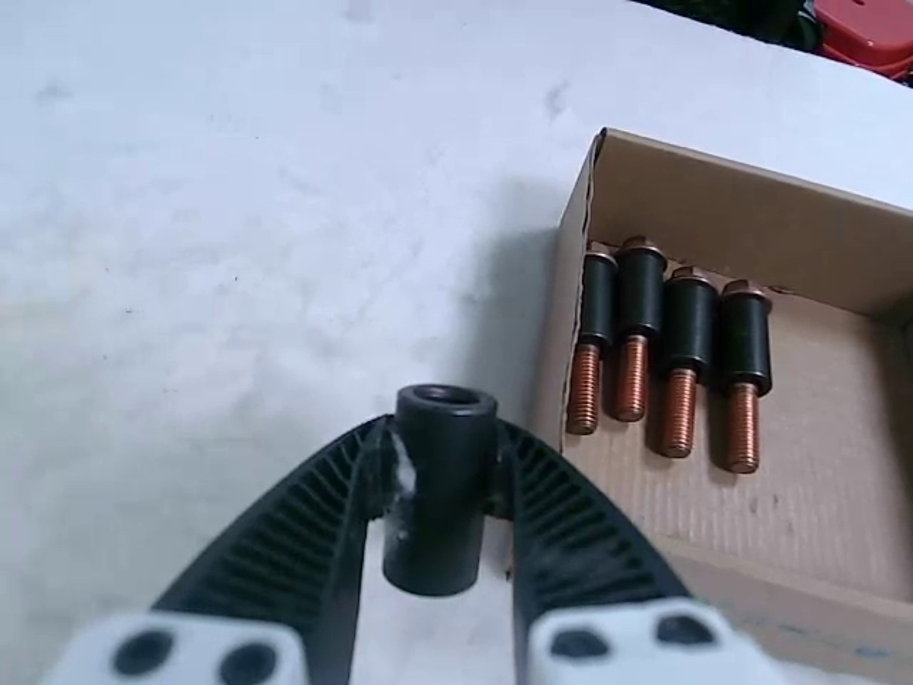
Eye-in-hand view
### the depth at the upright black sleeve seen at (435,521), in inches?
4.8 inches from the camera.

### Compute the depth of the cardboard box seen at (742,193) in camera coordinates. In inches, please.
About 9.2 inches.

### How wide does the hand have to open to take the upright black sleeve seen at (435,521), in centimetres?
About 1.8 centimetres across.

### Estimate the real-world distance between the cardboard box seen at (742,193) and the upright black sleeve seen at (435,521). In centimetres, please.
My estimate is 17.7 centimetres.

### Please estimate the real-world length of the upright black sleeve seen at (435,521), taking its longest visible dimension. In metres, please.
I'd put the upright black sleeve seen at (435,521) at 0.041 metres.

